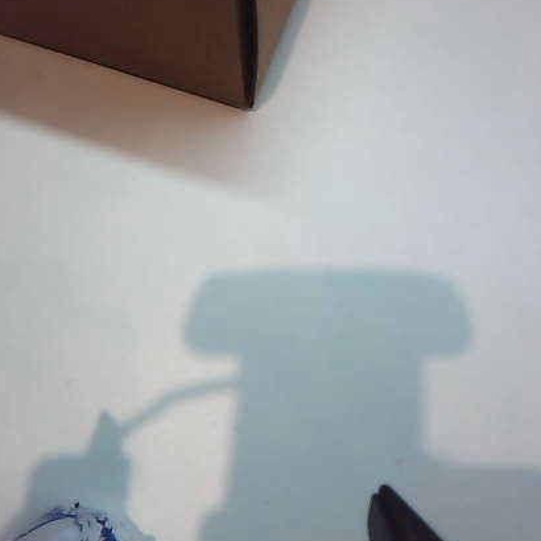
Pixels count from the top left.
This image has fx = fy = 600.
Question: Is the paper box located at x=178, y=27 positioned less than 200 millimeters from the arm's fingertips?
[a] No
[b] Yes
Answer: [b]

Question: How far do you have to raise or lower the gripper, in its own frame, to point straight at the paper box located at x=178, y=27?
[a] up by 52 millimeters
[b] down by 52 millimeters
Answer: [a]

